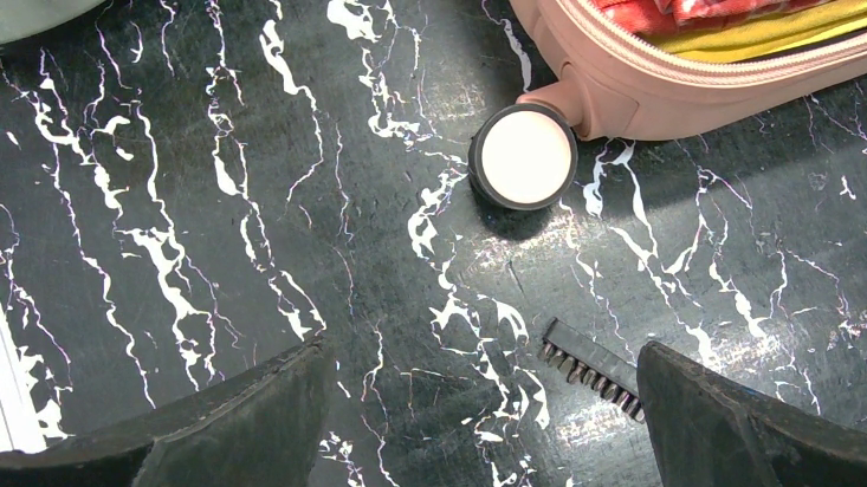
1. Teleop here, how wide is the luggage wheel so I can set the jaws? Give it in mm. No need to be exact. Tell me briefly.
Close to 56 millimeters.
